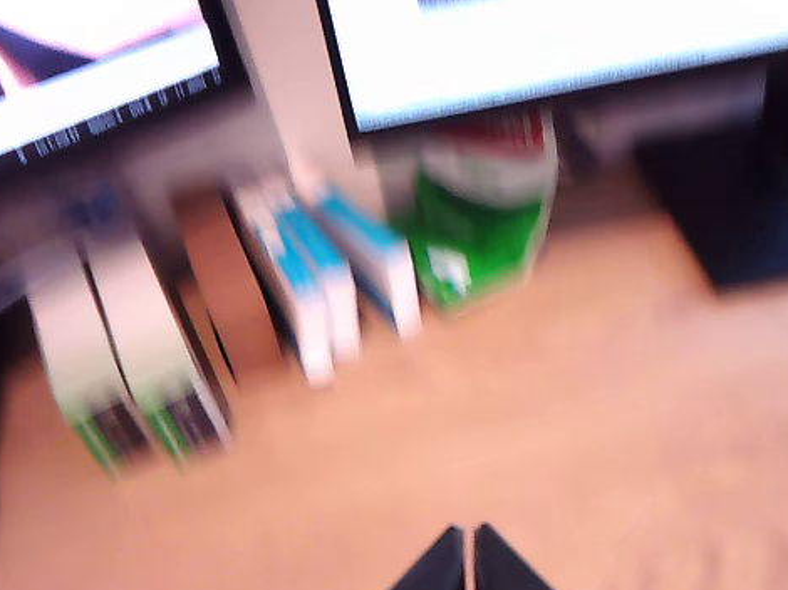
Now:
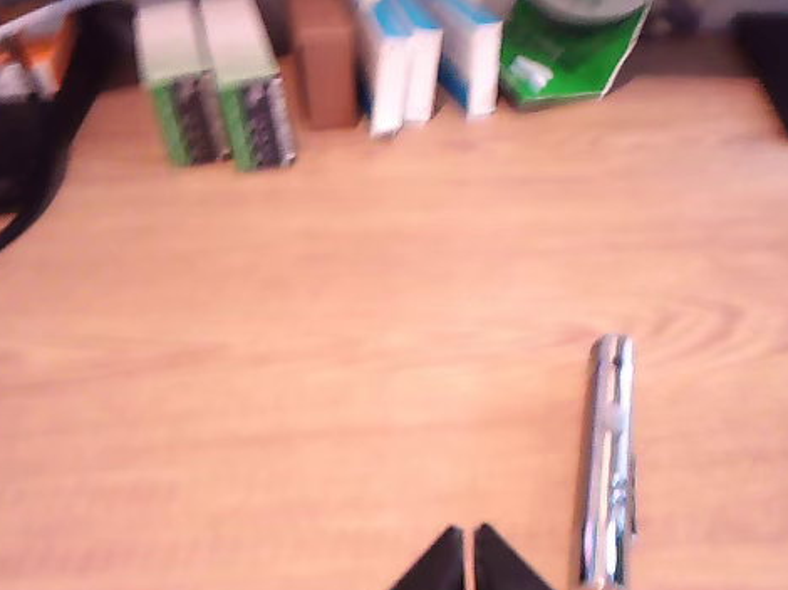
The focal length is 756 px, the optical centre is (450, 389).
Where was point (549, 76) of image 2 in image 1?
[466, 265]
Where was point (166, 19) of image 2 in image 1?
[65, 314]
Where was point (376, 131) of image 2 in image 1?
[310, 380]
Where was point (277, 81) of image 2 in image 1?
[200, 381]
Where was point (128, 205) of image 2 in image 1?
[73, 538]
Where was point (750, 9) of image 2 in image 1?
[645, 127]
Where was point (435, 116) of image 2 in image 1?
[364, 336]
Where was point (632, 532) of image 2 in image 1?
out of view
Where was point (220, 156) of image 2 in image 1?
[156, 450]
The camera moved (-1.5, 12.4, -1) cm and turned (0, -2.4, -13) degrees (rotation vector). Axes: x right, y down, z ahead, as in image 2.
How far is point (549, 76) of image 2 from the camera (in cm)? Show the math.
Match in image 1: (466, 265)
Lens distortion: small
With the camera's turn undone = (466, 265) rotated by (0, 2.4, 13) degrees = (525, 275)
Disparity in y = 275 - 76 = 199 px
Pixels from centre = 275 - 389 = -114 px
Depth = (focal length * move down - pixels from centre * move ahead) / disparity = (756 * 12.4 - (-114) * (-1)) / 199 = (9374.4 - 114) / 199 = 9260.4 / 199 = 46.5 cm
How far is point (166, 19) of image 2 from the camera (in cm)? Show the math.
Match in image 1: (65, 314)
Lens distortion: small
With the camera's turn undone = (65, 314) rotated by (0, 2.4, 13) degrees = (130, 236)
Disparity in y = 236 - 19 = 217 px
Pixels from centre = 236 - 389 = -153 px
Depth = (focal length * move down - pixels from centre * move ahead) / disparity = (756 * 12.4 - (-153) * (-1)) / 217 = (9374.4 - 153) / 217 = 9221.4 / 217 = 42.5 cm
